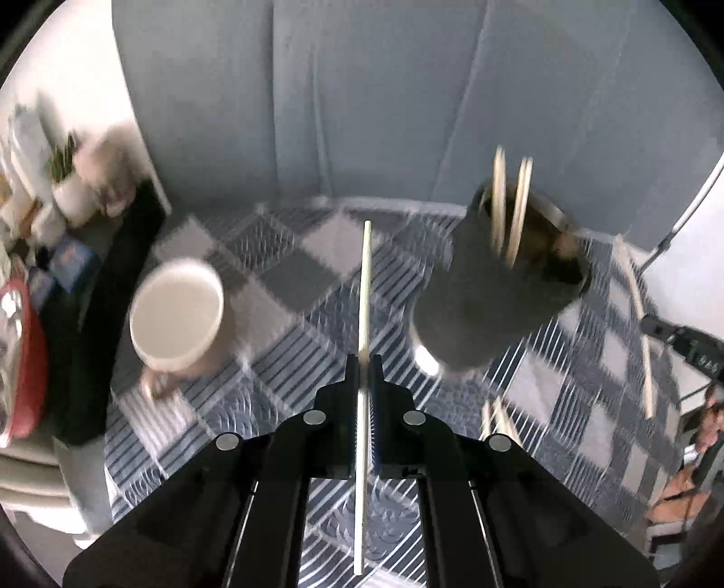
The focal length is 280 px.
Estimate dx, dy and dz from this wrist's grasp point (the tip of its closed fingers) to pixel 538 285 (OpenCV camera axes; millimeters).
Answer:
(104, -40, 8)

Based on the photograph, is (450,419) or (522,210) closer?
(522,210)

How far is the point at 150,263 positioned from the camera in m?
0.30

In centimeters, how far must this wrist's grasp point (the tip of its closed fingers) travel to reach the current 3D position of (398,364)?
15.2

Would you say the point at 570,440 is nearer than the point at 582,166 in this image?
Yes

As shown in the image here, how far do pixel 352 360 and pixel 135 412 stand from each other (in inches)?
10.52

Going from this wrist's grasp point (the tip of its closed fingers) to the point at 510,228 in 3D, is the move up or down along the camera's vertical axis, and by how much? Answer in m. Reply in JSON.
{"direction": "up", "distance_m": 0.089}

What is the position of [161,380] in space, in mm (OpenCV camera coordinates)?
(-191, 82, 208)

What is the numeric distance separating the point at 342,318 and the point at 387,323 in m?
0.05

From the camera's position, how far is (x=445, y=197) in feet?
1.24

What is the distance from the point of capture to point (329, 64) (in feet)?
0.67

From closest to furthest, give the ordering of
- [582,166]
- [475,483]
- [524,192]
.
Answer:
[475,483]
[524,192]
[582,166]

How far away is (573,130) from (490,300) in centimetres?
31.7

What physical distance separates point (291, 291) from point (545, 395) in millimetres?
328

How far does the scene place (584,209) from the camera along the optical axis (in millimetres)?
378

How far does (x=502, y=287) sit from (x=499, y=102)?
0.792ft

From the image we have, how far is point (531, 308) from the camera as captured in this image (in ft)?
0.51

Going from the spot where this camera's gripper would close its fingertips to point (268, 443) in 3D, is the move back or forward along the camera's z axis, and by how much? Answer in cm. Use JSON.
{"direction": "back", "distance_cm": 5.9}

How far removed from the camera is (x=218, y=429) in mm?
216

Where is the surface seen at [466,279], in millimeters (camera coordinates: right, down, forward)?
(72, -11, 181)

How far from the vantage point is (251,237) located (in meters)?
0.33

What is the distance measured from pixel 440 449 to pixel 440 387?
0.21 m

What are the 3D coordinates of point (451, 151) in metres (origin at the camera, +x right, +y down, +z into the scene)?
(0.113, -0.180, 0.303)

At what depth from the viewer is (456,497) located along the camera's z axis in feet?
0.16

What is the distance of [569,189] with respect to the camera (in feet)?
1.12

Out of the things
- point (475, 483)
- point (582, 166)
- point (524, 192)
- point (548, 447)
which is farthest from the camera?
point (582, 166)

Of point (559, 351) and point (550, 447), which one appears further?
point (559, 351)
